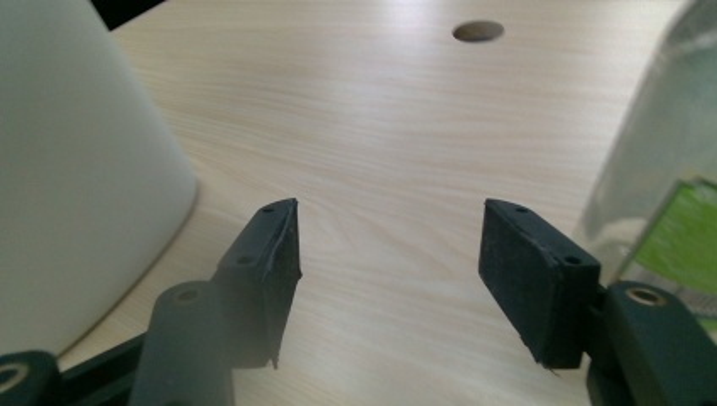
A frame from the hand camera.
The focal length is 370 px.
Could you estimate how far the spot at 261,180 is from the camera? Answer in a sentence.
Measured from the camera, the spot at 261,180 is 27.5cm away.
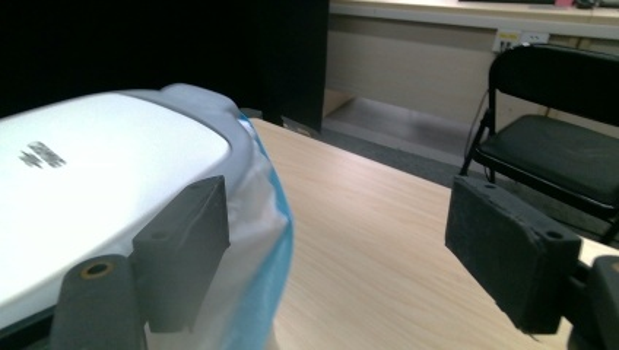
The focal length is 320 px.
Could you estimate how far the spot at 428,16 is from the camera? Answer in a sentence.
Measured from the camera, the spot at 428,16 is 140.0cm away.
